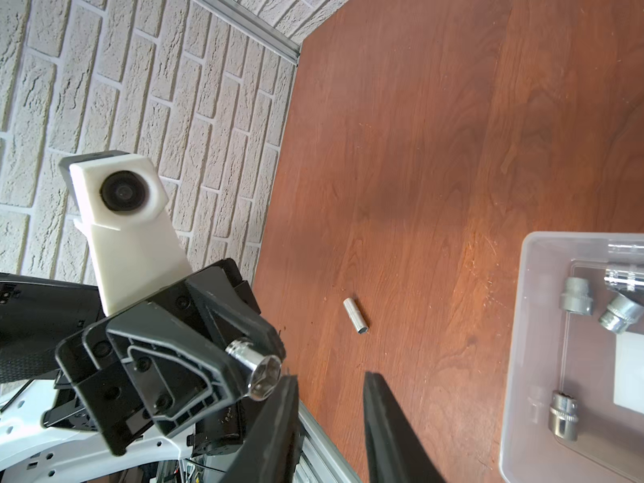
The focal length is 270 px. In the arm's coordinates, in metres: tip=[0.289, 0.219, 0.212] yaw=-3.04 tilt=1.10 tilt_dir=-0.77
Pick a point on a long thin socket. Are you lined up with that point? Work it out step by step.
Long thin socket: pixel (356, 316)
Where the gripper would land if it went straight down: (533, 354)
Error right in the picture ≈ -0.197 m
Error up in the picture ≈ 0.031 m
Picture right, in the arm's axes = (cos(yaw), sin(yaw)) = (cos(-3.04), sin(-3.04)) = (-0.995, -0.101)
Picture up, in the arm's axes = (-sin(yaw), cos(yaw)) = (0.101, -0.995)
Move = error right × picture right + error up × picture up = -0.197 × (-0.995, -0.101) + 0.031 × (0.101, -0.995) = (0.199, -0.011) m
New position = tip + move = (0.289, 0.219) + (0.199, -0.011) = (0.488, 0.208) m
Distance to move = √(0.199² + (-0.011)²) = 0.199 m
Lined up (within 0.02 m)? 0.199 ≥ 0.02, so no
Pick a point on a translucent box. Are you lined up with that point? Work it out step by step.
Translucent box: pixel (515, 334)
Where the gripper would land if it went straight down: (533, 354)
Error right in the picture ≈ 0.013 m, ignoring height (the point only appears left of the landing spot because of the viewpoint)
Error up in the picture ≈ 0.017 m
Picture right, in the arm's axes = (cos(yaw), sin(yaw)) = (cos(-3.04), sin(-3.04)) = (-0.995, -0.101)
Picture up, in the arm's axes = (-sin(yaw), cos(yaw)) = (0.101, -0.995)
Move = error right × picture right + error up × picture up = 0.013 × (-0.995, -0.101) + 0.017 × (0.101, -0.995) = (-0.011, -0.018) m
New position = tip + move = (0.289, 0.219) + (-0.011, -0.018) = (0.278, 0.201) m
Distance to move = √((-0.011)² + (-0.018)²) = 0.021 m
Lined up (within 0.02 m)? 0.021 ≥ 0.02, so no
